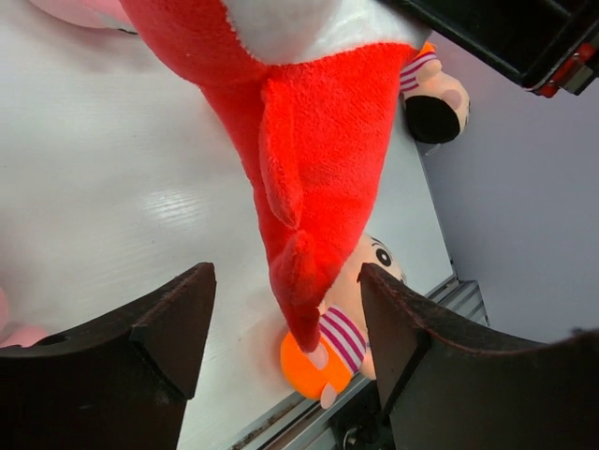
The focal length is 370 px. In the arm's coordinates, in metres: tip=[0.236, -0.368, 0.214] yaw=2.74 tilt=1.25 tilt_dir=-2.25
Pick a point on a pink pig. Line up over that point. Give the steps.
Pink pig: at (84, 13)
Going straight down, the gripper lands at: (287, 270)
Offset right in the picture ≈ -0.076 m
Offset up in the picture ≈ 0.200 m
Picture right, in the arm's axes = (cos(yaw), sin(yaw)) = (cos(2.74), sin(2.74)) = (-0.920, 0.391)
Picture up, in the arm's axes = (-sin(yaw), cos(yaw)) = (-0.391, -0.920)
Move = offset right × picture right + offset up × picture up = -0.076 × (-0.920, 0.391) + 0.200 × (-0.391, -0.920) = (-0.008, -0.214) m
Goal = tip + move = (0.236, -0.368) + (-0.008, -0.214) = (0.228, -0.582) m
Distance to move = √((-0.008)² + (-0.214)²) = 0.214 m
Lined up already (within 0.02 m)? 0.214 ≥ 0.02, so no
